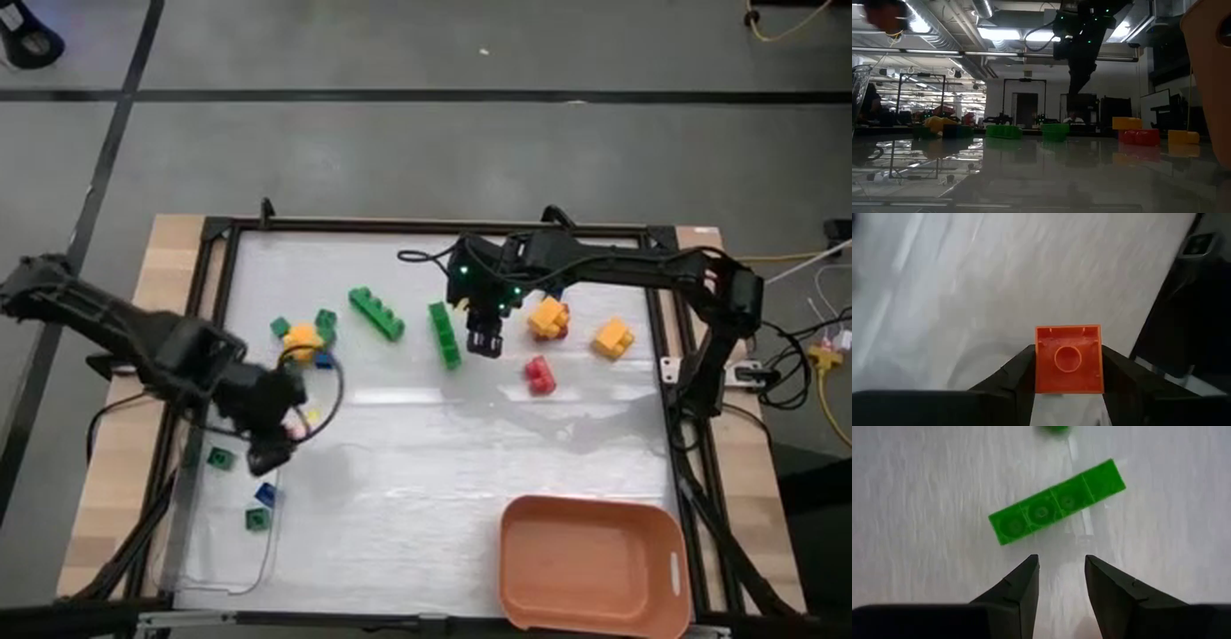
How far would the fingers have to move in a straight line to touch the long green brick at x=1056, y=501?
A) 13.2 cm
B) 8.3 cm
B) 8.3 cm
